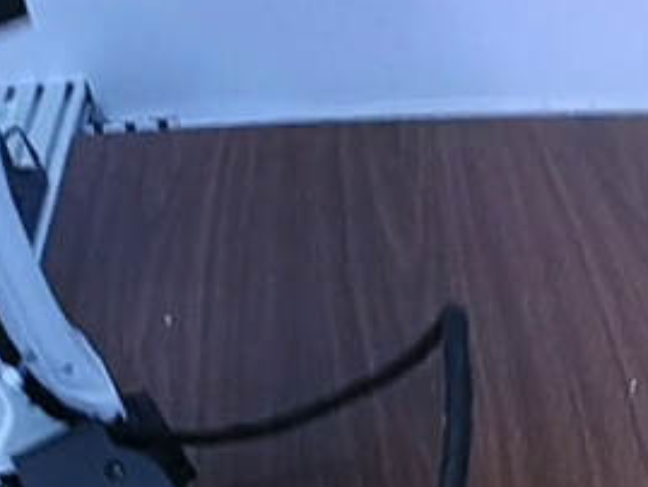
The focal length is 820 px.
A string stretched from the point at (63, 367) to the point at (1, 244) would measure 6.2 cm.
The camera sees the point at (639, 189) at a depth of 63.4 cm.
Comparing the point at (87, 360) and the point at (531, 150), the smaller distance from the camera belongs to the point at (87, 360).
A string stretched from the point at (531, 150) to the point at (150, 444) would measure 44.0 cm.
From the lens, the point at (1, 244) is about 24.8 cm away.
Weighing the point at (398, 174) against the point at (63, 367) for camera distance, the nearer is the point at (63, 367).
